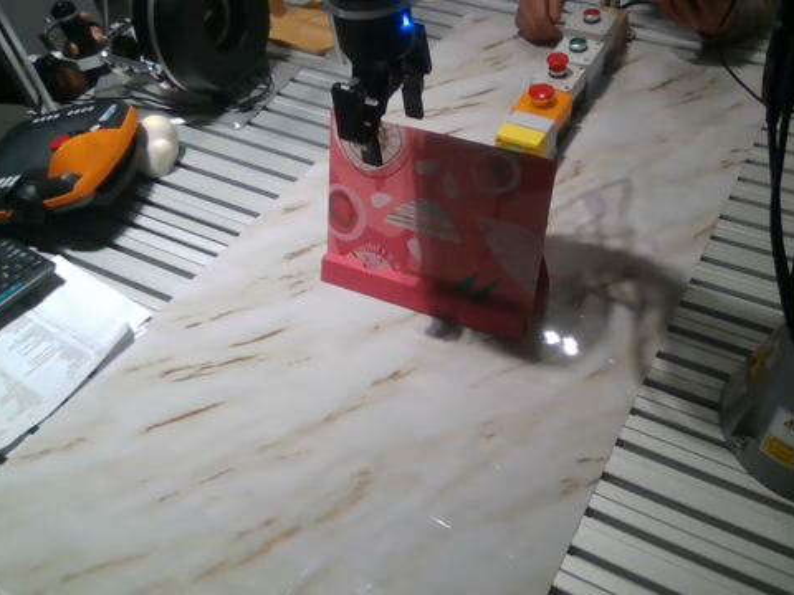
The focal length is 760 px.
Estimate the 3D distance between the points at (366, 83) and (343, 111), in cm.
3.6
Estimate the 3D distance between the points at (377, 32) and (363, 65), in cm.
3.9
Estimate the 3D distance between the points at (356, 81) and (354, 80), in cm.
0.4
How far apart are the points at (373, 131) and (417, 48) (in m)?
0.12
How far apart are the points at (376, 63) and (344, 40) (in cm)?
3.7
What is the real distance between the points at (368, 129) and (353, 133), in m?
0.02
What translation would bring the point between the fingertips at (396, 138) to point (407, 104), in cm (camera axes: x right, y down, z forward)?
1.1, -4.1, 1.7
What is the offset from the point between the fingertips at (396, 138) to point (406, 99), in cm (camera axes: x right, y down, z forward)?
0.9, -4.6, 1.3
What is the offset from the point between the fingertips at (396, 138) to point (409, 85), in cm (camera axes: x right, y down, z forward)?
1.5, -5.8, -0.3
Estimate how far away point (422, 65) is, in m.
0.83
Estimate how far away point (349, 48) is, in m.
0.73
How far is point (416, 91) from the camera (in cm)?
84.0
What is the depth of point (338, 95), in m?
0.73
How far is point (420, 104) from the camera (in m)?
0.85
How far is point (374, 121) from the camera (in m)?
0.77
